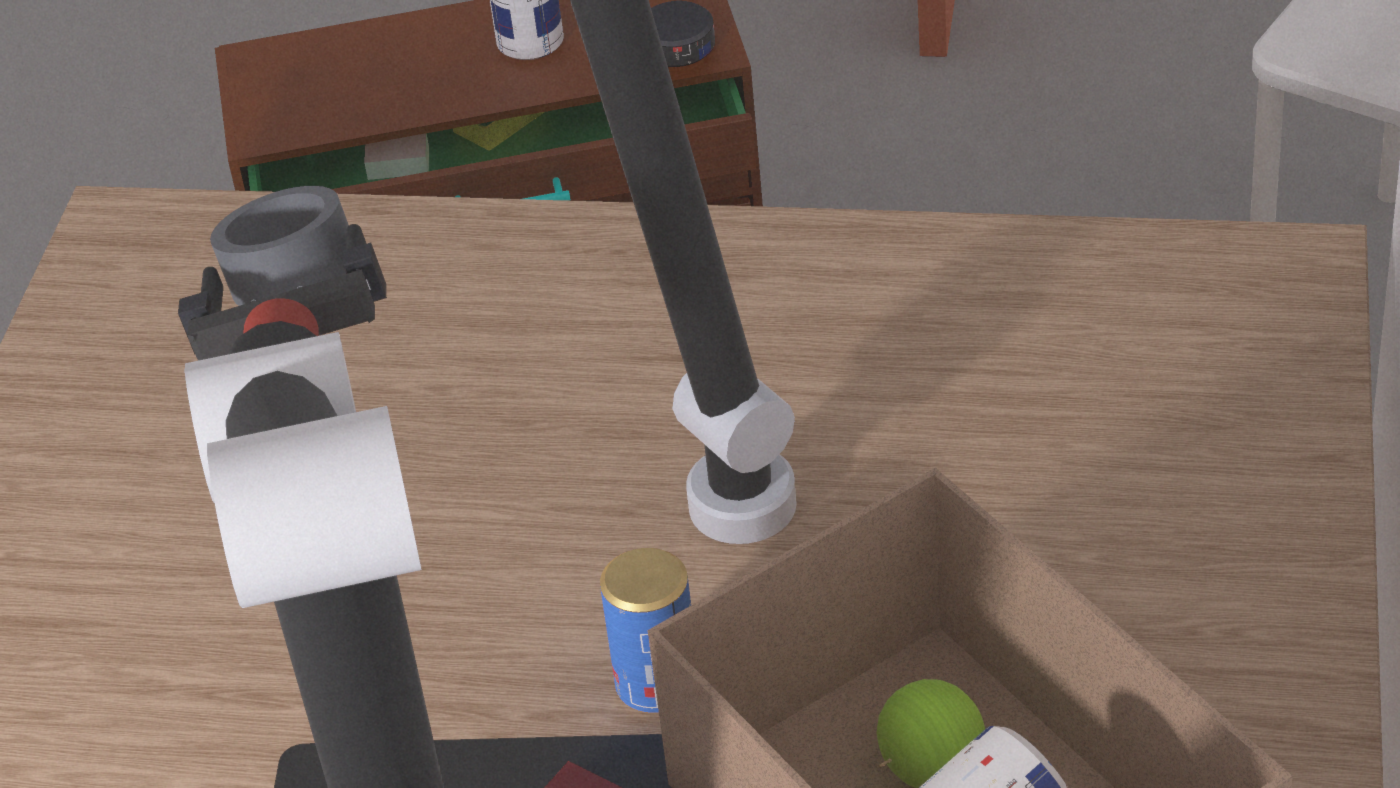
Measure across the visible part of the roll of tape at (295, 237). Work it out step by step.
Real size ≈ 9.7 cm
Edge pixels: (218, 260), (347, 222)
Size in pixels = √((347 − 218)² + (260 − 222)²) = 134 px
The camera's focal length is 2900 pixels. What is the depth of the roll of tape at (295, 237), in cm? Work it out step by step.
Depth = focal length × real size ÷ size in pixels = 2900 × 9.7 ÷ 134 = 209.9 cm
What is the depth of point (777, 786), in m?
1.984
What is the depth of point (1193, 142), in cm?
372.6
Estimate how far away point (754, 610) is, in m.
2.116
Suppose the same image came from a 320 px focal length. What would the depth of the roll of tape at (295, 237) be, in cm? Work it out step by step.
Depth = focal length × real size ÷ size in pixels = 320 × 9.7 ÷ 134 = 23.2 cm
